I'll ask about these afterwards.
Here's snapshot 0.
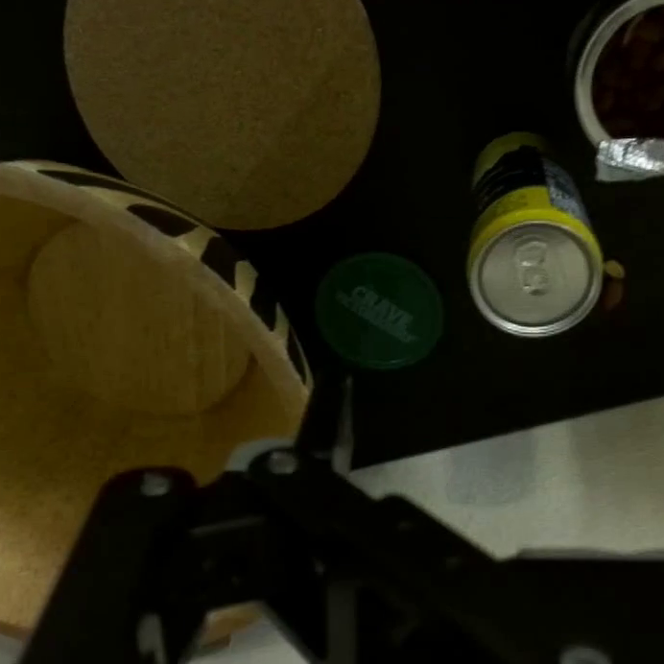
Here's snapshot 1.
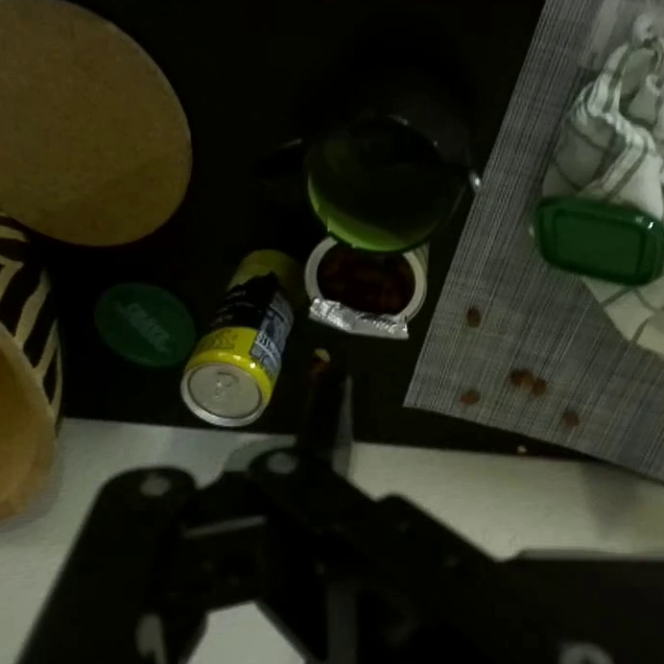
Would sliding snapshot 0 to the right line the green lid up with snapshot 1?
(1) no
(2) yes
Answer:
(1)
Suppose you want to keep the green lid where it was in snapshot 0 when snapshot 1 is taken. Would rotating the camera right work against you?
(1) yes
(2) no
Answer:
(1)
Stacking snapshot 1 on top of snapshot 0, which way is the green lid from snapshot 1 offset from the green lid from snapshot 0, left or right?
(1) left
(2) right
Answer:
(1)
